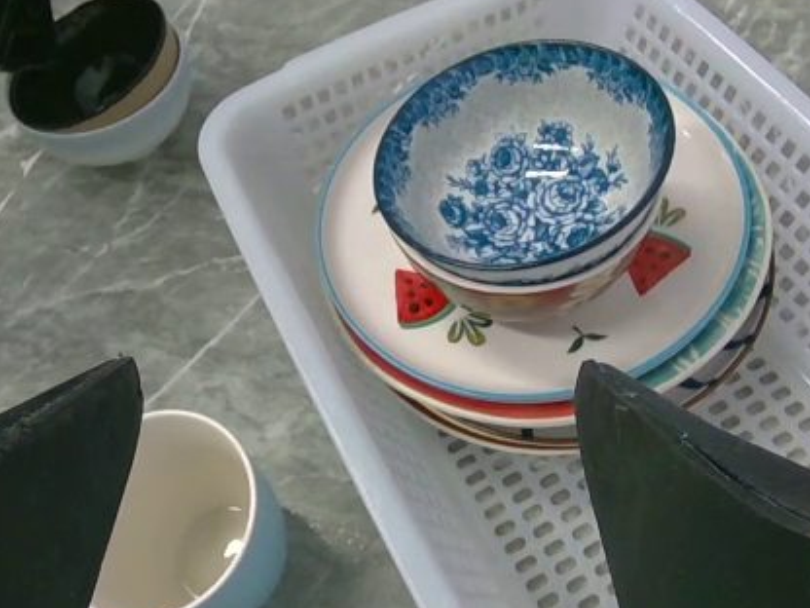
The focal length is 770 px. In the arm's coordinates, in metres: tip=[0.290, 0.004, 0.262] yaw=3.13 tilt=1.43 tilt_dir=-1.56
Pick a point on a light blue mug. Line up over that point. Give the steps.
Light blue mug: pixel (199, 542)
Spot straight below the gripper: (418, 550)
Gap right in the picture ≈ -0.117 m
Gap up in the picture ≈ 0.026 m
Picture right, in the arm's axes = (cos(yaw), sin(yaw)) = (cos(3.13), sin(3.13)) = (-1.000, 0.012)
Picture up, in the arm's axes = (-sin(yaw), cos(yaw)) = (-0.012, -1.000)
Move = gap right × picture right + gap up × picture up = -0.117 × (-1.000, 0.012) + 0.026 × (-0.012, -1.000) = (0.117, -0.027) m
Goal = tip + move = (0.290, 0.004) + (0.117, -0.027) = (0.407, -0.023) m
Distance to move = √(0.117² + (-0.027)²) = 0.120 m
Lined up to begin with (within 0.02 m)? 0.120 ≥ 0.02, so no
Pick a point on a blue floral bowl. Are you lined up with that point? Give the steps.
Blue floral bowl: pixel (524, 162)
Spot straight below the gripper: (418, 550)
Gap right in the picture ≈ 0.052 m
Gap up in the picture ≈ 0.170 m
Picture right, in the arm's axes = (cos(yaw), sin(yaw)) = (cos(3.13), sin(3.13)) = (-1.000, 0.012)
Picture up, in the arm's axes = (-sin(yaw), cos(yaw)) = (-0.012, -1.000)
Move = gap right × picture right + gap up × picture up = 0.052 × (-1.000, 0.012) + 0.170 × (-0.012, -1.000) = (-0.054, -0.169) m
Goal = tip + move = (0.290, 0.004) + (-0.054, -0.169) = (0.236, -0.165) m
Distance to move = √((-0.054)² + (-0.169)²) = 0.177 m
Lined up (within 0.02 m)? 0.177 ≥ 0.02, so no
